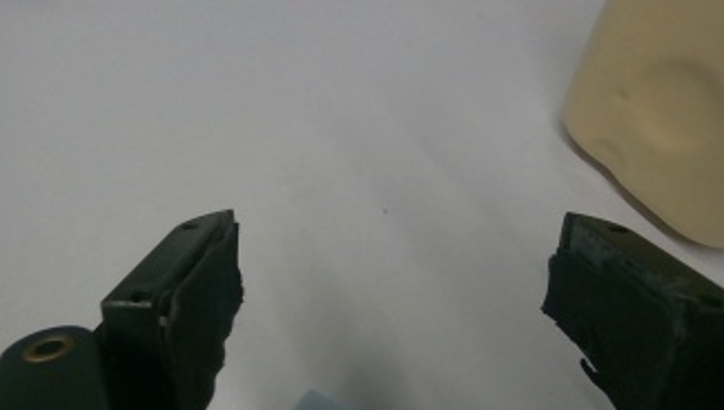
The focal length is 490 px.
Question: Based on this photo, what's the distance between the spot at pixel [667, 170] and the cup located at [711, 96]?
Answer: Looks like 2.9 centimeters.

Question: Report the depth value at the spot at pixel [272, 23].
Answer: 23.8 centimeters from the camera.

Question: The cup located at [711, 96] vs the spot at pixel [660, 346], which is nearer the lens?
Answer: The spot at pixel [660, 346] is the nearer one.

